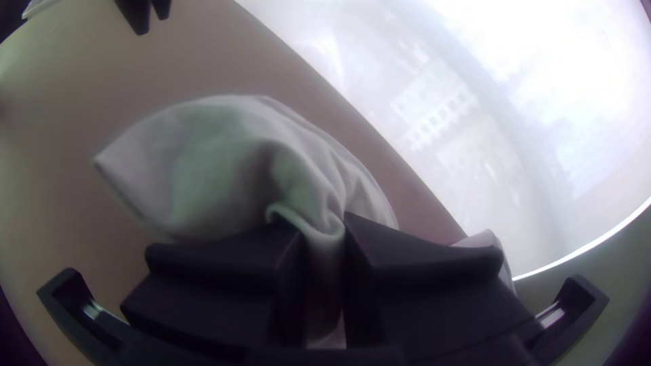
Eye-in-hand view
Determine whether the point at (234,59) is positioned at a distance of less than 0.5 meters from the camera. Reply YES or NO.
=> YES
Determine whether the point at (266,163) is positioned at a distance of less than 0.2 meters from the camera. Reply YES or NO.
=> YES
Determine whether the point at (408,217) is positioned at a distance of less than 0.52 meters from the camera. Reply YES or NO.
=> YES
Determine whether the point at (269,28) is positioned at a distance of less than 0.7 meters from the camera. Reply YES or NO.
=> YES
Determine whether the point at (516,238) is positioned at a distance of less than 1 meter from the camera. Reply YES or NO.
=> YES
Determine whether the point at (308,24) is positioned at a distance of less than 0.36 meters from the camera. Reply YES or NO.
=> NO
Along the viewing direction, how far away is the point at (499,175) (m)? Number only.
=> 0.473
What is the distance between the point at (499,175) and the point at (308,24), measured point to point (m)? Number only.
=> 0.668
